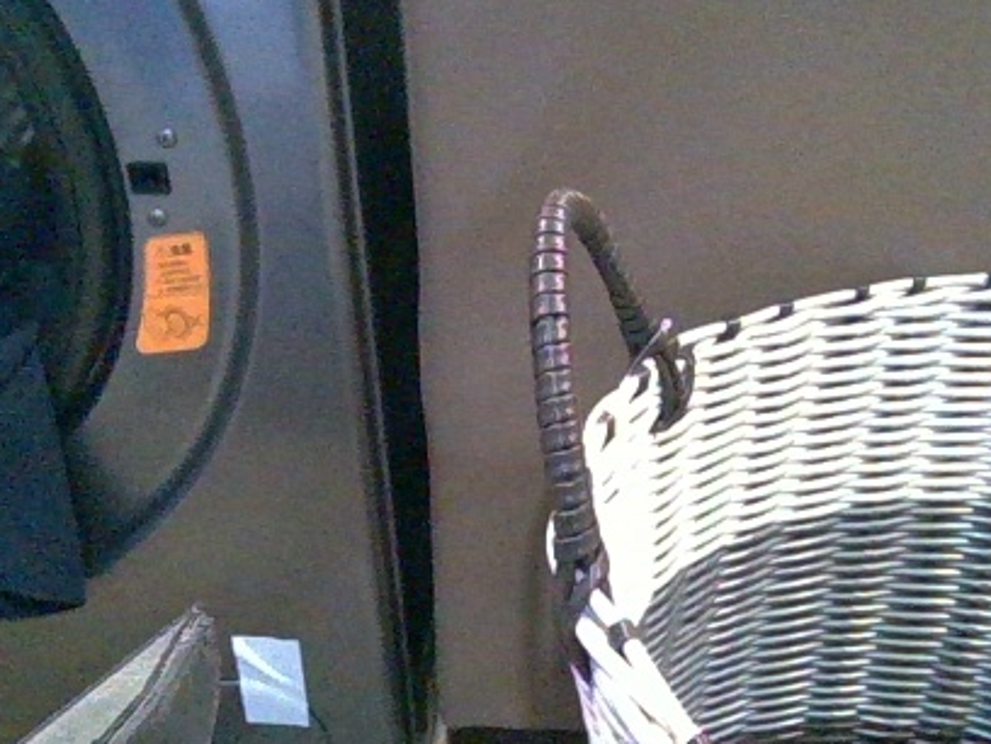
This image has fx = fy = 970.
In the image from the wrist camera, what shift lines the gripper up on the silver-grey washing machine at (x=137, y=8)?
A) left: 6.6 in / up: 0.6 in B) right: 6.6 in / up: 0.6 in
A)
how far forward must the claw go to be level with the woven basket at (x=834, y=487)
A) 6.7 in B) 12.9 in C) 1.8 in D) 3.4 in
B)
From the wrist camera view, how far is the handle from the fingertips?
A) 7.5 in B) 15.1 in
A)
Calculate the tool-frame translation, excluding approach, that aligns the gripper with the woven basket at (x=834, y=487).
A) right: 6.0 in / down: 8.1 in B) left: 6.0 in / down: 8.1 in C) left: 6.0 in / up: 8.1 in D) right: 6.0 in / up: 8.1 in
A)
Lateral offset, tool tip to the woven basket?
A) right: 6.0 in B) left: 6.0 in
A)
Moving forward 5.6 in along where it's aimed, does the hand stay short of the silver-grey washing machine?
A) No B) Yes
B)
